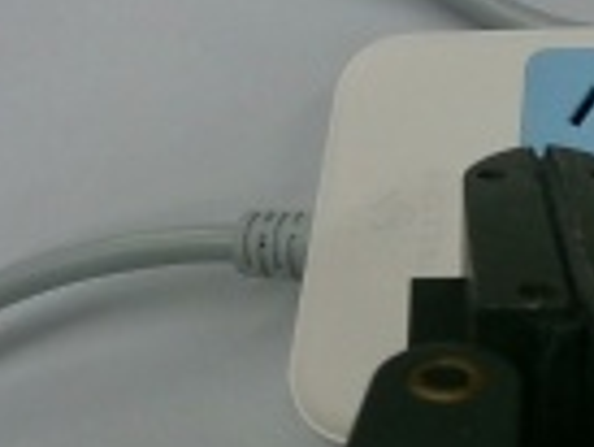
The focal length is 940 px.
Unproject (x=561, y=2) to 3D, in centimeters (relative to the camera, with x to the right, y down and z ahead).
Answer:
(5.5, -4.6, 18.6)

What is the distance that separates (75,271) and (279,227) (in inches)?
1.67

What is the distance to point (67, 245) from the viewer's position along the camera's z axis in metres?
0.207

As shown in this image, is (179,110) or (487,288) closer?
(487,288)

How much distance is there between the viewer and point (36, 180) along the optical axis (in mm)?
217

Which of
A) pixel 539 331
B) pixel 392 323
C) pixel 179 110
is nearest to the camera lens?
pixel 539 331

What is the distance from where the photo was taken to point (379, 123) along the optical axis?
0.157m

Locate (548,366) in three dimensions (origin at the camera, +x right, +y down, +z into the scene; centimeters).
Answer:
(2.1, 1.2, 7.7)

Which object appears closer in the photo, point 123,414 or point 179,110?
point 123,414

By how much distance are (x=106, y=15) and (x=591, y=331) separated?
0.581ft

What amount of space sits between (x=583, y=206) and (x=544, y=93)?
6.0cm

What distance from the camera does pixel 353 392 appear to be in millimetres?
142

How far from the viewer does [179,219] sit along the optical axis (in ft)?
0.655

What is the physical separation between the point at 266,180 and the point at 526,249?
113 millimetres

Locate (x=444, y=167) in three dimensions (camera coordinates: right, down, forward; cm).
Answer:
(2.4, -0.9, 15.0)

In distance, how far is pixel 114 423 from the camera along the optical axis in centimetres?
18.8

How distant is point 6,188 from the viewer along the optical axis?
0.218 meters

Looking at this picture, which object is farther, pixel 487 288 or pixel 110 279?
pixel 110 279

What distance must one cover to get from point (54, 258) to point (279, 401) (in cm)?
5.0

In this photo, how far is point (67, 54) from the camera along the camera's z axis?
22.8 cm

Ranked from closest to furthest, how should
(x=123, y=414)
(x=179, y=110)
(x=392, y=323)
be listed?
(x=392, y=323) → (x=123, y=414) → (x=179, y=110)

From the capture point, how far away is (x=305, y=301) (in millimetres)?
150
